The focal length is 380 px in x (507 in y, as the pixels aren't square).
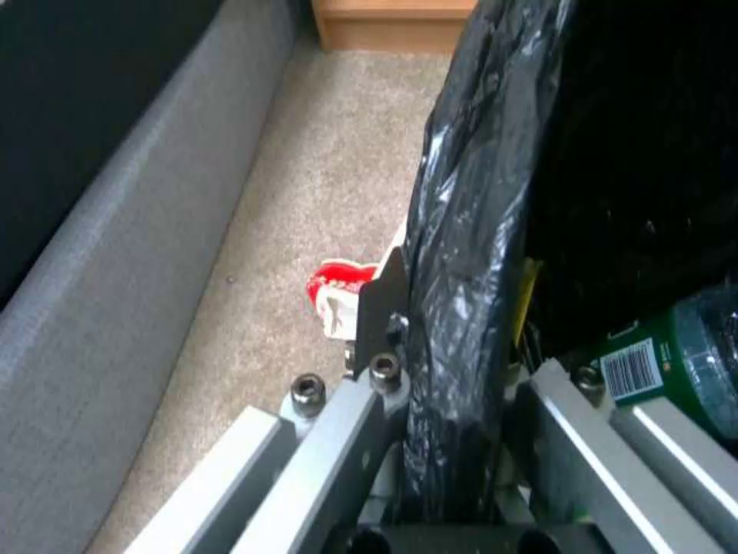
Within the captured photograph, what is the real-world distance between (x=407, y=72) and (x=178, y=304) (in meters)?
0.445

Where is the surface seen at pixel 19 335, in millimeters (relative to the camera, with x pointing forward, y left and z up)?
(322, 303, -37)

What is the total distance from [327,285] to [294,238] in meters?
0.100

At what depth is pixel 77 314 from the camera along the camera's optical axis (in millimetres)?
356

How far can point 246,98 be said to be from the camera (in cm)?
58.0

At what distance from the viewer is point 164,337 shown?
447 millimetres

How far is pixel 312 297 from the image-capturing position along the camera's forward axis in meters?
0.443

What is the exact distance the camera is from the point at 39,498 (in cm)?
34.0

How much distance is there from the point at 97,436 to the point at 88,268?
132 millimetres

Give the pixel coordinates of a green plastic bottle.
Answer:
[677,362]

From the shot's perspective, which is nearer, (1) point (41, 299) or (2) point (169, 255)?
(1) point (41, 299)

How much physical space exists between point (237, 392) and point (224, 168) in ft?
0.834

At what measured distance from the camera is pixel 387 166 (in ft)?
1.745

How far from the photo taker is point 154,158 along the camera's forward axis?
0.425 metres

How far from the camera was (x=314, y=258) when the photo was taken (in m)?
0.487

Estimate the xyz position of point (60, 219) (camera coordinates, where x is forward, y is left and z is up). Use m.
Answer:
(0.358, 0.297, 0.043)

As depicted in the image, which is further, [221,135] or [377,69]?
[377,69]
